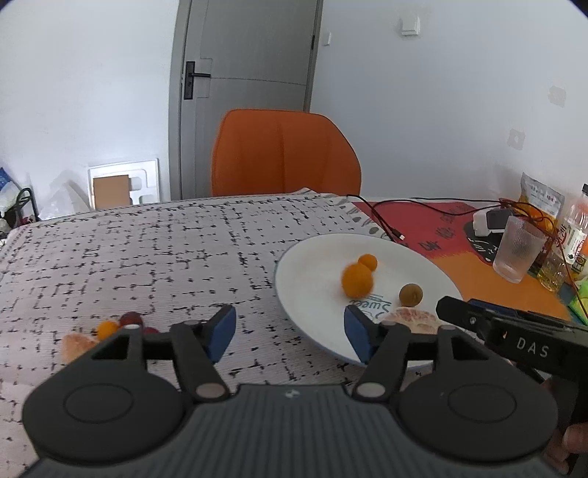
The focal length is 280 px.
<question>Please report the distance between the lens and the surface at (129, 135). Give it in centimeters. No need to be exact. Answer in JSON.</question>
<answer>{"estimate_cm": 129}</answer>
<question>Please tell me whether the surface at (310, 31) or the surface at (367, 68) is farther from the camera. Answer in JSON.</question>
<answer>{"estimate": "surface at (310, 31)"}</answer>
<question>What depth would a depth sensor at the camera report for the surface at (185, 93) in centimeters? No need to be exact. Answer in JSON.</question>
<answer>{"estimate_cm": 129}</answer>
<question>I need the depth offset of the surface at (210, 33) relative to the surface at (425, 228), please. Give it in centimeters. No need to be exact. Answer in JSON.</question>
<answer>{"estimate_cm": 65}</answer>
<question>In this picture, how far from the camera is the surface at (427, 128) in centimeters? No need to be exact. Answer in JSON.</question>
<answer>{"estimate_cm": 84}</answer>
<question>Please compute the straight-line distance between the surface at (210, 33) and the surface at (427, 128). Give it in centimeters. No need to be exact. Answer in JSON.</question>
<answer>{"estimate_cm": 126}</answer>
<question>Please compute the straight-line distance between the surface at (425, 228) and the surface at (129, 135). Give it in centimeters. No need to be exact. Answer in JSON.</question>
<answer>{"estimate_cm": 155}</answer>
